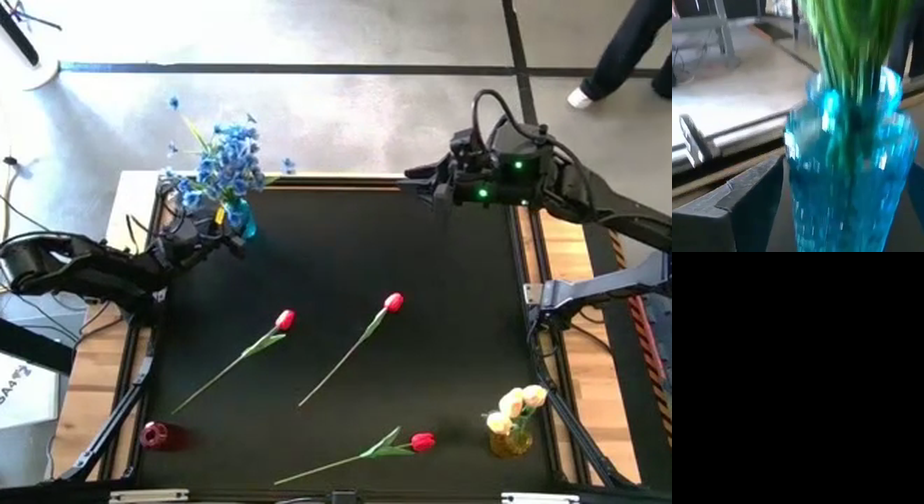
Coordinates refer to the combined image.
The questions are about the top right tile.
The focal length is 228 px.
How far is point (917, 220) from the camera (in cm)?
18.6
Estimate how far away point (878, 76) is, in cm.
8.0
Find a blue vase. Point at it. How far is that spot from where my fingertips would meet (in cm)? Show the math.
Where the fingertips would meet: pixel (847, 167), depth ≈ 11.0 cm
Blue vase: pixel (849, 168), depth ≈ 8.3 cm
Forward = object depth - fingertip depth = 8.3 - 11.0 = -2.7 cm
Right of the fingertips ≈ -0.2 cm
Down from the fingertips ≈ -0.4 cm
Straight-line distance = √(forward² + right² + down²) = √((-2.7)² + (-0.2)² + (-0.4)²) = 2.7 cm
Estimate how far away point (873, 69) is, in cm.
7.7
